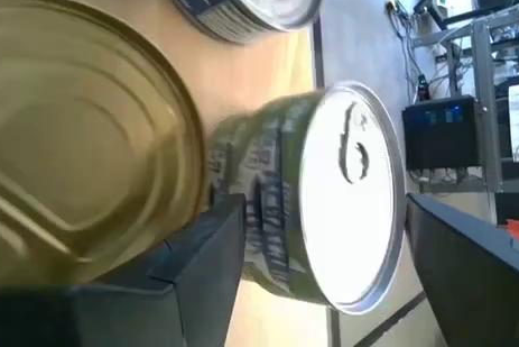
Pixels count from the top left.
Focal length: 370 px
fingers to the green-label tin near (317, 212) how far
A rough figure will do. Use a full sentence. Distance from the claw tips to the green-label tin near (317, 212) is estimated at 1 centimetre.
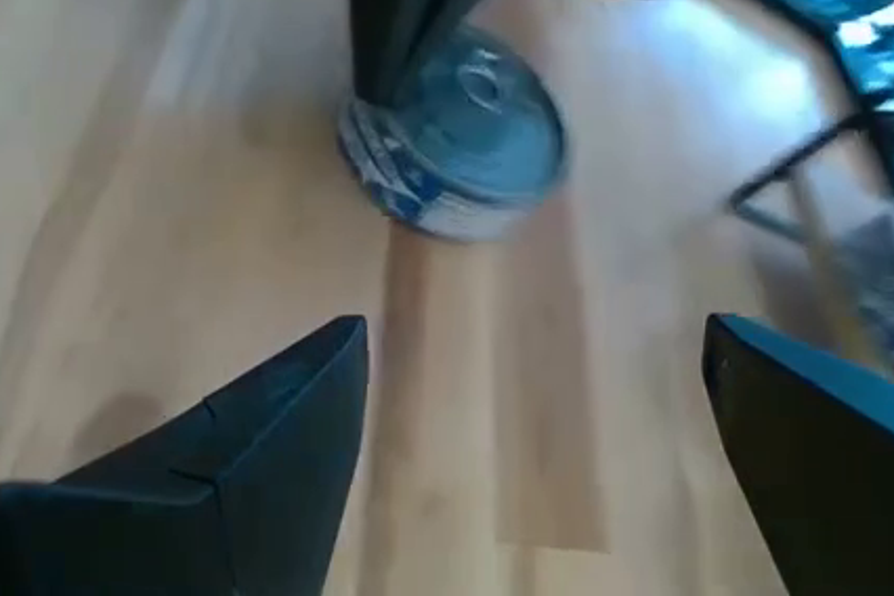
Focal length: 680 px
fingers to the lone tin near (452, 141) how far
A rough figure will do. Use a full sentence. Distance from the claw tips to the lone tin near (452, 141) is estimated at 14 centimetres.
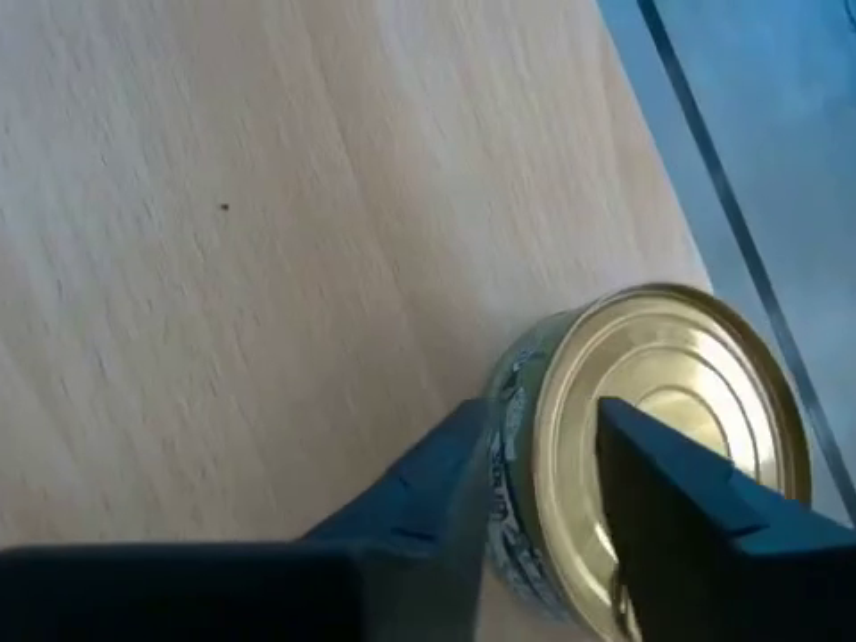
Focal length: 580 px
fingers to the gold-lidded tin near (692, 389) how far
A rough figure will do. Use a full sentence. Distance from the claw tips to the gold-lidded tin near (692, 389) is estimated at 5 centimetres.
